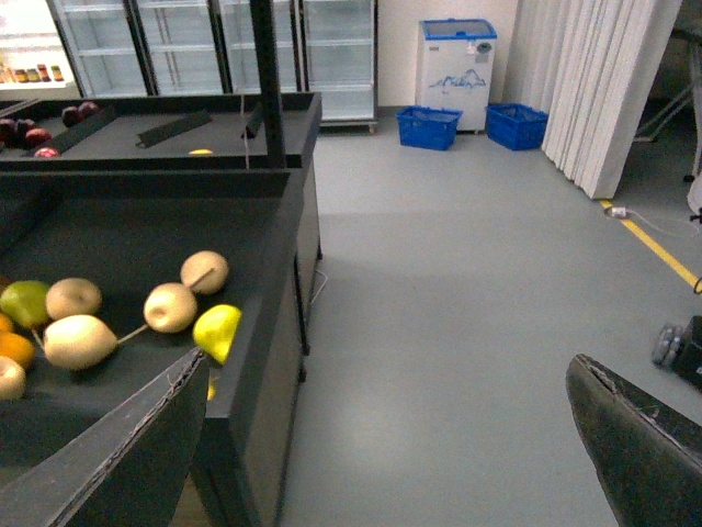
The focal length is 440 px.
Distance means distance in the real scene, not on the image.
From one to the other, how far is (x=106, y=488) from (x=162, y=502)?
0.76 inches

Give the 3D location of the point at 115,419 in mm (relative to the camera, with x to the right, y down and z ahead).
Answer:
(-41, 26, 74)

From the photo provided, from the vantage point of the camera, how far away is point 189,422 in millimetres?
89

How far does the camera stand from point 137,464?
0.238 ft

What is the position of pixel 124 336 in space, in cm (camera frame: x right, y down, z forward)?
(-37.6, 11.2, 71.9)

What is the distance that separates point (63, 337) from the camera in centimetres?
64.4

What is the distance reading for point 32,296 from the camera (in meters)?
0.76

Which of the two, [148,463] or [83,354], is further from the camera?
[83,354]

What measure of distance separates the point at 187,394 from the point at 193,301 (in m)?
0.72

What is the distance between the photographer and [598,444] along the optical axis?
0.289 feet

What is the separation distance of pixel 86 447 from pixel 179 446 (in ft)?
0.07

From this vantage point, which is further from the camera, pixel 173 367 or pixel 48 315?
pixel 48 315

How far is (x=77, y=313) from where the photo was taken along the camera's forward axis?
745mm

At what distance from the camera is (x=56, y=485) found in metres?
0.06

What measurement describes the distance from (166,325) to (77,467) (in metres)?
0.72

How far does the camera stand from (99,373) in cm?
66.7

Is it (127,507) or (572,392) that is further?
(572,392)
